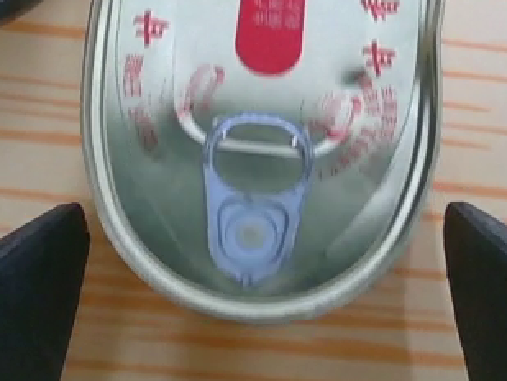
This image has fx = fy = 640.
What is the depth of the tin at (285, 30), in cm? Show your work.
True size ≈ 7.2 cm
Edges: (89, 24), (436, 36)
Size in pixels = √((436 − 89)² + (36 − 24)²) = 347 px
Depth = focal length × true size / size in pixels = 640 × 7.2 / 347 = 13.3 cm
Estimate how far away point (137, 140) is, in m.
0.121
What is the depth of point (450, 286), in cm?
14.2
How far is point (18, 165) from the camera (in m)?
0.153
